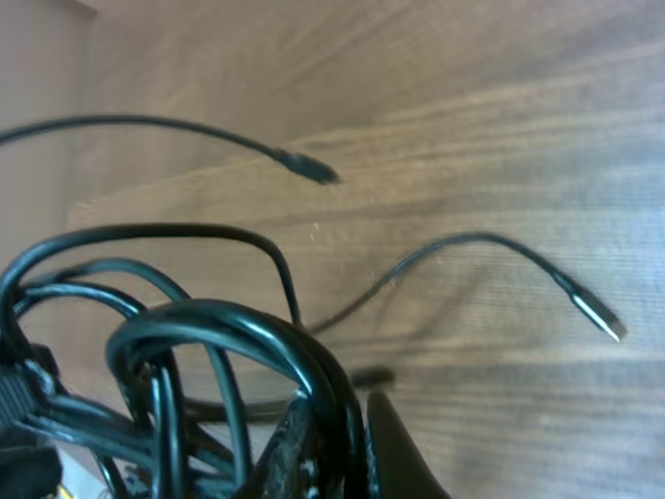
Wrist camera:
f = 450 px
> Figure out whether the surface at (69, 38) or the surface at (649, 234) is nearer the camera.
surface at (649, 234)
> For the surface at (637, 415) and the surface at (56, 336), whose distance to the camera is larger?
surface at (56, 336)
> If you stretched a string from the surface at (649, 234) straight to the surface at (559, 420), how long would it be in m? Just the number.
0.112
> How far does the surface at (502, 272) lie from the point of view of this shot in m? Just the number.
0.275
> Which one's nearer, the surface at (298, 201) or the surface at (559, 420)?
surface at (559, 420)
